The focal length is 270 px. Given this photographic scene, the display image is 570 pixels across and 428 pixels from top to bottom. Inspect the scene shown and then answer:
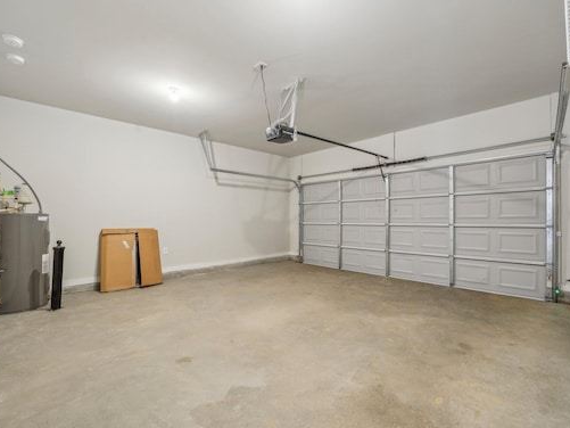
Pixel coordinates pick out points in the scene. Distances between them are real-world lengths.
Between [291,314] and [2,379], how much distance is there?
240 centimetres

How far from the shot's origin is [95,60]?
2.96 m

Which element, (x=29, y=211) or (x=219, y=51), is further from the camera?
(x=29, y=211)

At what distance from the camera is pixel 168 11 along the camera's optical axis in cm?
225

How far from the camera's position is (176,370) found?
6.59 ft

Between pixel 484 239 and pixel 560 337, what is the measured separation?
1.95 metres

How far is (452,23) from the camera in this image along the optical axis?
2309 millimetres

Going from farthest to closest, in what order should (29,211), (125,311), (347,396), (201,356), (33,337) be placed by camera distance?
(29,211)
(125,311)
(33,337)
(201,356)
(347,396)

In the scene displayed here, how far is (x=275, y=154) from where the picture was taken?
280 inches

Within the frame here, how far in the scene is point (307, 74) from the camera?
3.17 meters

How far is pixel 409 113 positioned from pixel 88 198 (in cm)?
543

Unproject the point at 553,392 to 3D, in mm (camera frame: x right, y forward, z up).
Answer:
(1753, 1663, -1161)

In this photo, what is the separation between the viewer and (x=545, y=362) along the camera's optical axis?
201cm

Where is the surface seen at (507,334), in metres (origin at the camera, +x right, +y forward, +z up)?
(2.20, 2.53, -1.18)

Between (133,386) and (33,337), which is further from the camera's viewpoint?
(33,337)

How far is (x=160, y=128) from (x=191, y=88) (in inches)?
75.6

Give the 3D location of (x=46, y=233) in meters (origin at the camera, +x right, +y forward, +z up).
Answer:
(-3.13, 3.59, -0.26)

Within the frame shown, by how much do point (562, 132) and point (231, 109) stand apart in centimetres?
473

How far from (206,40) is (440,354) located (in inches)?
139

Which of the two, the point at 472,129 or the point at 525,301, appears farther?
the point at 472,129

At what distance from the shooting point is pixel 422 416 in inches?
58.4

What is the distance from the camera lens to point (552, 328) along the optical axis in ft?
8.69

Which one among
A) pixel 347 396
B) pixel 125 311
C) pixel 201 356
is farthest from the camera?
pixel 125 311
